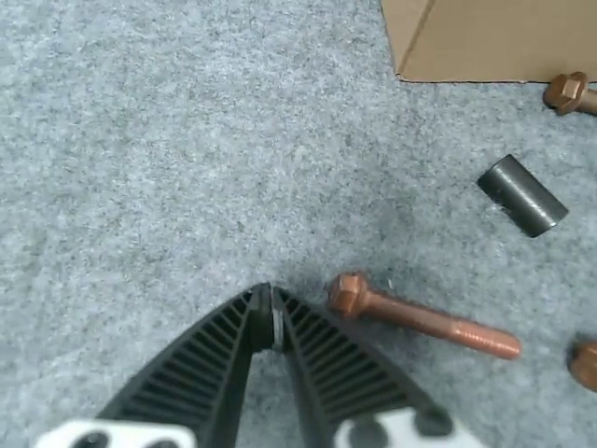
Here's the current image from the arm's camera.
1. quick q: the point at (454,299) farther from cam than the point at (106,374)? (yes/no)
yes
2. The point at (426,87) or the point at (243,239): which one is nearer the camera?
point at (243,239)
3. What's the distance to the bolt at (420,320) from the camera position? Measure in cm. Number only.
15.7
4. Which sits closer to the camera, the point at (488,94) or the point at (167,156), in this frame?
point at (167,156)
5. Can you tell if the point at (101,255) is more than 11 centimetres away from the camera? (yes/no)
yes
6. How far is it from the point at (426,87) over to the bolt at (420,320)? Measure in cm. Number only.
11.9
